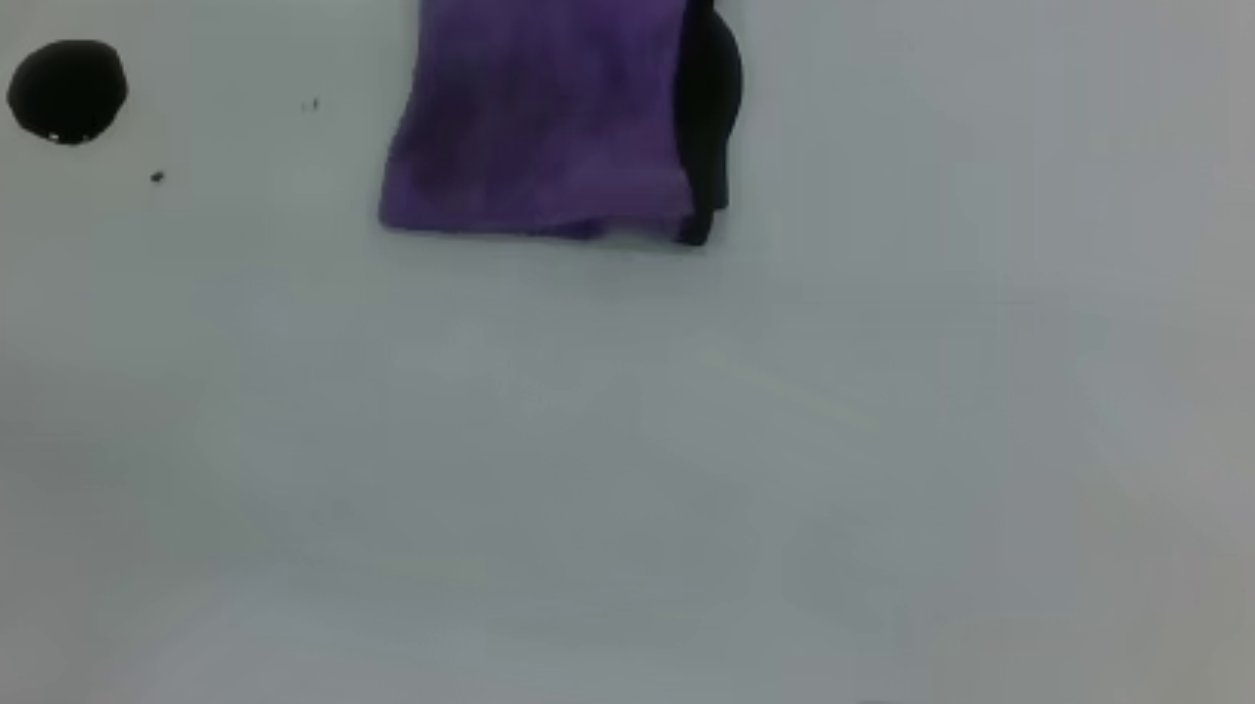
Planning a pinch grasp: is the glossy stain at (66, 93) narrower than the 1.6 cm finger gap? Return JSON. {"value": false}
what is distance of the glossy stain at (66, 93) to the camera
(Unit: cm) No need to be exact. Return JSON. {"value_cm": 61}
